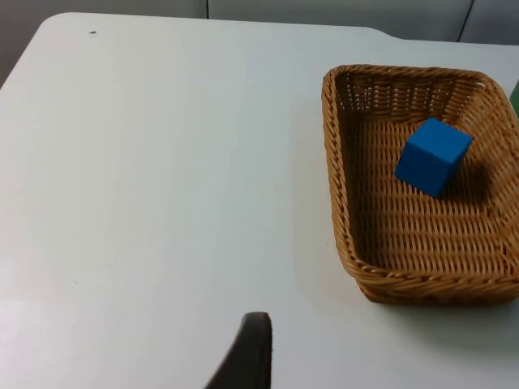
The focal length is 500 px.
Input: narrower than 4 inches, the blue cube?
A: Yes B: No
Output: A
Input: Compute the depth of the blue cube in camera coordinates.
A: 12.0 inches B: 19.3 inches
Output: B
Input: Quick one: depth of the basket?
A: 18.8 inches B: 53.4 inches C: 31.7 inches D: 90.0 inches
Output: A
